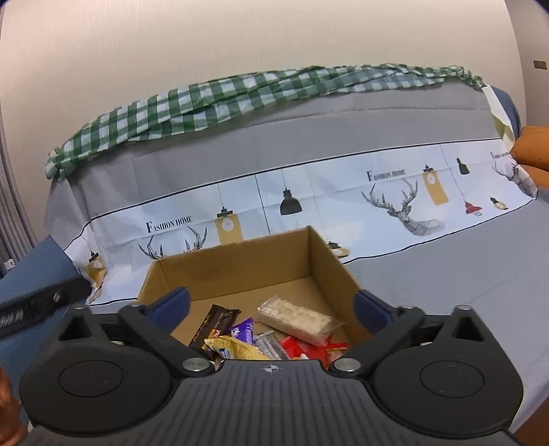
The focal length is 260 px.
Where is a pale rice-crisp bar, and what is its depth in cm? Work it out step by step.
Position in the image: (298, 317)
Opposite edges: (291, 336), (304, 306)
Size in pixels = √((304 − 291)² + (336 − 306)²) = 33 px
True size ≈ 4.4 cm
Depth = focal length × true size ÷ size in pixels = 260 × 4.4 ÷ 33 = 34.7 cm
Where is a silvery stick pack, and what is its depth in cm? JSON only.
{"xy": [271, 344], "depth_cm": 31.5}
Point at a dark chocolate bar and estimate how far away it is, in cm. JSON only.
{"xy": [216, 322], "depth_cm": 37.3}
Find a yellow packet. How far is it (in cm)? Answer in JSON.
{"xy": [236, 348], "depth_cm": 29.3}
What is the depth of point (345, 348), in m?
0.30
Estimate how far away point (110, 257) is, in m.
0.61
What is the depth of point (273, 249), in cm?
43.0
